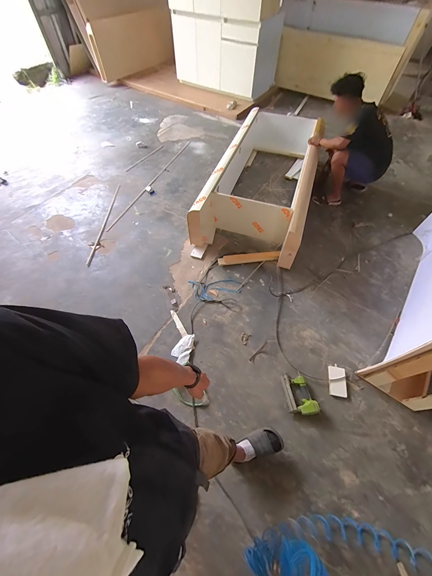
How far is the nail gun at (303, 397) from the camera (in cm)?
132.9
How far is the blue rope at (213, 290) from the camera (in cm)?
172.5
